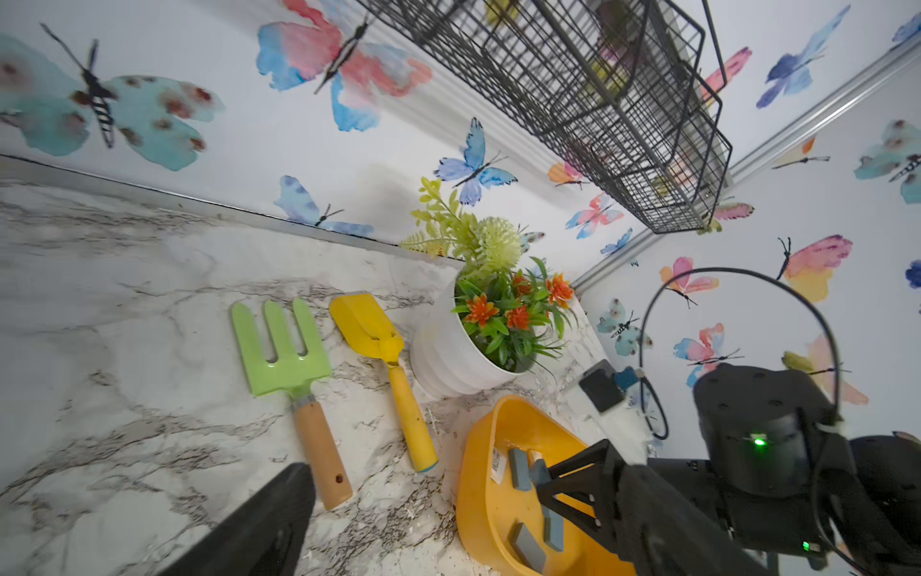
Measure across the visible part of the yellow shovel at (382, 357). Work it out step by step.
Actual span ~ 19.4 cm
Edge pixels: (349, 295), (437, 457)
Span in pixels = sqrt((437 - 349)**2 + (457 - 295)**2) = 184 px
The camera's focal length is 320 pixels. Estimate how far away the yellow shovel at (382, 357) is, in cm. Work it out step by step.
Depth = focal length * actual span / span in pixels = 320 * 19.4 / 184 = 33.7 cm
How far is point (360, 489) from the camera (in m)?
0.294
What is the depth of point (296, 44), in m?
0.279
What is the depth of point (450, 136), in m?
0.407
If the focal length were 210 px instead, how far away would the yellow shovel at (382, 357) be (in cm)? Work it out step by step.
Depth = focal length * actual span / span in pixels = 210 * 19.4 / 184 = 22.1 cm
